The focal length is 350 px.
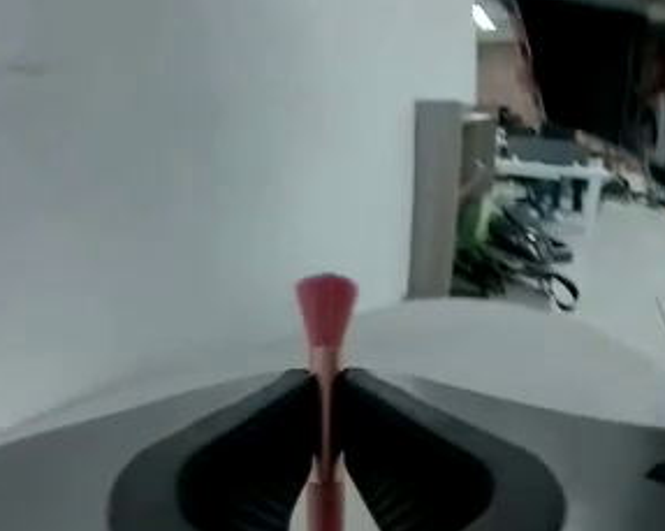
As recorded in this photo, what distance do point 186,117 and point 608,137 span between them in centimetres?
38.5

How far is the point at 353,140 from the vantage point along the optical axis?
0.679 meters

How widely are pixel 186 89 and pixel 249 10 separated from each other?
0.494ft

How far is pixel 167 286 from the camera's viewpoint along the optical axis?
394mm

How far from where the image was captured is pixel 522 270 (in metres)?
1.133

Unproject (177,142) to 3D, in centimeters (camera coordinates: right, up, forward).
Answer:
(-17.4, 13.3, 35.2)

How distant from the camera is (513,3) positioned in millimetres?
120

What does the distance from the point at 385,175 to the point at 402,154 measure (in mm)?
113

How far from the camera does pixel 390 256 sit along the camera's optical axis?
980mm

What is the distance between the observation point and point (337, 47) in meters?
0.554

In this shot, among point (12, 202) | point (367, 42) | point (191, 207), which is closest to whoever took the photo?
point (12, 202)

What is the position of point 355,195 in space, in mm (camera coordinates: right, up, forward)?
(50, 148, 734)

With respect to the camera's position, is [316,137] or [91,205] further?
[316,137]

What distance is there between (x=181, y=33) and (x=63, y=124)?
165 millimetres

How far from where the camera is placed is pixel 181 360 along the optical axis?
425 millimetres

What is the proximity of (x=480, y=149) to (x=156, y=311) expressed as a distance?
1227 mm

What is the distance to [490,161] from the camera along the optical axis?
135.4 centimetres

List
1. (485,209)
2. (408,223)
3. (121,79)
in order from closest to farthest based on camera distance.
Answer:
(121,79) < (408,223) < (485,209)

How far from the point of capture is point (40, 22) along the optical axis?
0.632 ft

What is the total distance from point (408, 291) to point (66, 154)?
41.58 inches

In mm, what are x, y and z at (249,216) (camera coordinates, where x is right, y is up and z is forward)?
(-118, 67, 481)

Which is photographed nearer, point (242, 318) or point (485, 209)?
point (242, 318)

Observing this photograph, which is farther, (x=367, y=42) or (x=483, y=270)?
(x=483, y=270)
